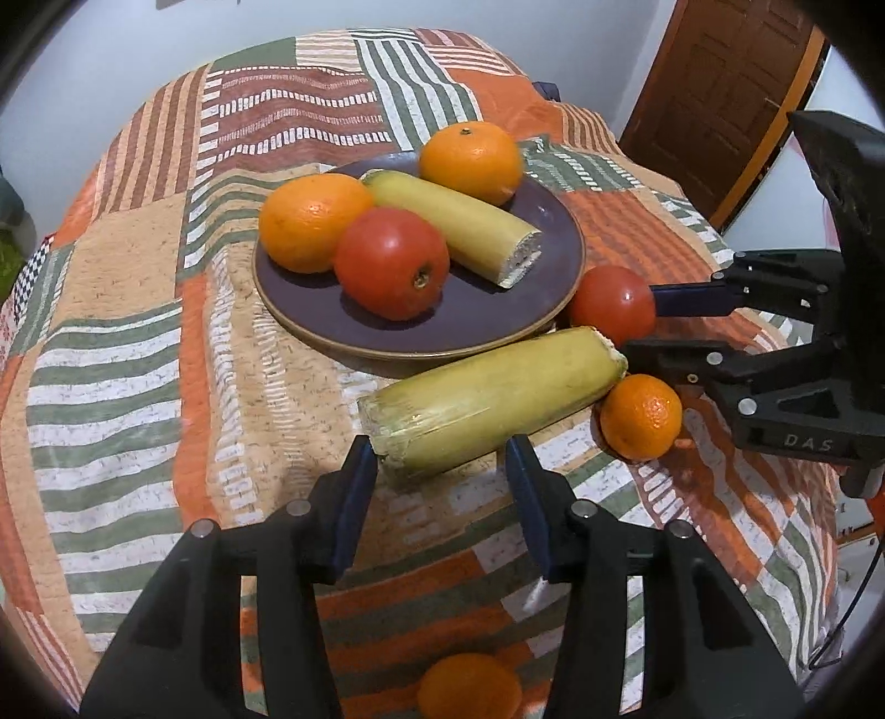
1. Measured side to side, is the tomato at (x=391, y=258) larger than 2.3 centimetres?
yes
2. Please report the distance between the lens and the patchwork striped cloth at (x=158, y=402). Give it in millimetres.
129 millimetres
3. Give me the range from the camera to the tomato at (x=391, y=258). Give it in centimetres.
12.6 centimetres
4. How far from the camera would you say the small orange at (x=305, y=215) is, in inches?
5.5 inches
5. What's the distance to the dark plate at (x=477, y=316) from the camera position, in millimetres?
160 millimetres
